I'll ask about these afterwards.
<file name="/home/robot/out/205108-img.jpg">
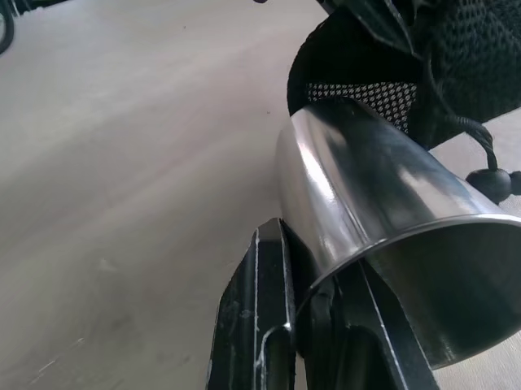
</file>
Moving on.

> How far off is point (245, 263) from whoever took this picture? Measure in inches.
2.7 inches.
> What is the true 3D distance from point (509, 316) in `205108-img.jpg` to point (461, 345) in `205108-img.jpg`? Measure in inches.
0.5 inches.
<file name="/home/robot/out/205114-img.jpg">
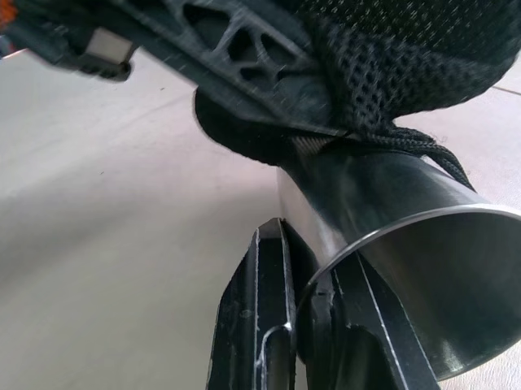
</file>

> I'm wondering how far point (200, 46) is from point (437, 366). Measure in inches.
3.6 inches.
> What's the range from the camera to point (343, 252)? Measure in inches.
2.5 inches.
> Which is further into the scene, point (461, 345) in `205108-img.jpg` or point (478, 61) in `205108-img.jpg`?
Point (478, 61) in `205108-img.jpg`.
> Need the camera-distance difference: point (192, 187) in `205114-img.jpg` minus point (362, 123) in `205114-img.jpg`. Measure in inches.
3.8 inches.
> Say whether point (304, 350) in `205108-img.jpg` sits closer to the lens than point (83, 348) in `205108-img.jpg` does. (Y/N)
Y.
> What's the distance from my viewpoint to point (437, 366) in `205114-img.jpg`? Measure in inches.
3.1 inches.
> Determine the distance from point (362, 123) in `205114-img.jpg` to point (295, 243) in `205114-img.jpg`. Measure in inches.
1.2 inches.
